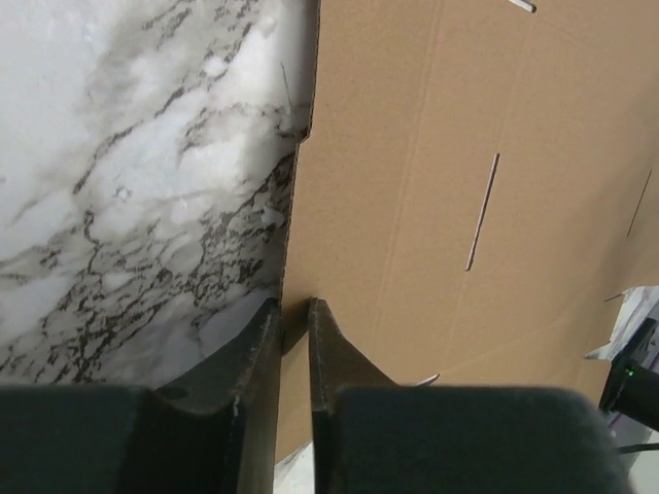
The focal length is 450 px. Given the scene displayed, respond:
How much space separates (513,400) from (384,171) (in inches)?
5.31

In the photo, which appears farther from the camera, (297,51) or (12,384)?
(297,51)

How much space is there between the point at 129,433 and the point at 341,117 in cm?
12.4

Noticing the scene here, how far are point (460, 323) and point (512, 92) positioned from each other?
0.118 metres

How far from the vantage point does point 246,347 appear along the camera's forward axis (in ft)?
0.323

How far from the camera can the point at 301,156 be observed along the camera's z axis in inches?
5.31

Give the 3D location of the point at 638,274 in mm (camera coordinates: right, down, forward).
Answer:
(311, 27, 453)

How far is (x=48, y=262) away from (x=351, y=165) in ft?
0.306

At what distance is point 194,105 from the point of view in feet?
0.370

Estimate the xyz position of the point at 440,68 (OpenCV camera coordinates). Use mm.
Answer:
(40, -65, 165)

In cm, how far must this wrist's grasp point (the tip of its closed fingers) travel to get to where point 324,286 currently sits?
1.6

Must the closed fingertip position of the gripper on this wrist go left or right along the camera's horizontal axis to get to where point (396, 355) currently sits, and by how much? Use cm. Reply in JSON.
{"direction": "right", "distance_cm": 4.3}

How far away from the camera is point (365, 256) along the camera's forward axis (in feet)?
0.558

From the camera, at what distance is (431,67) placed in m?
0.162

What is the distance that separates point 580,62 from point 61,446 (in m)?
0.271

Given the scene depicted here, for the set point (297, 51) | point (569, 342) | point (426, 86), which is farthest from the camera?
point (569, 342)

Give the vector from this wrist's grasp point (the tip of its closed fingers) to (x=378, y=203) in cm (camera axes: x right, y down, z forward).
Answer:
(2.9, -3.7, 1.8)

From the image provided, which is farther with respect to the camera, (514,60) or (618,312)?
(618,312)

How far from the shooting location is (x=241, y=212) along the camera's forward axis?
5.20 inches

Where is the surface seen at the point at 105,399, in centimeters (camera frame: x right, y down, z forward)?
(-1.7, 1.2, 3.3)

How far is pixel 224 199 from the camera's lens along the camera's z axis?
0.127m

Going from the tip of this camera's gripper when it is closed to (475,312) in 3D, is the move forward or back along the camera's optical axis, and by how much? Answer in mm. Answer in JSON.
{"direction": "forward", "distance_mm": 98}

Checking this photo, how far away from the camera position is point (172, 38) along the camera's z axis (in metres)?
0.104

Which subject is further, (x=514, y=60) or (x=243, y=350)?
(x=514, y=60)

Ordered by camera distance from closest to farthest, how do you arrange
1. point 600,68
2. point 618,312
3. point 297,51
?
1. point 297,51
2. point 600,68
3. point 618,312

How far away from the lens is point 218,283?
5.30 inches

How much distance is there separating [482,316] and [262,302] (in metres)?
0.153
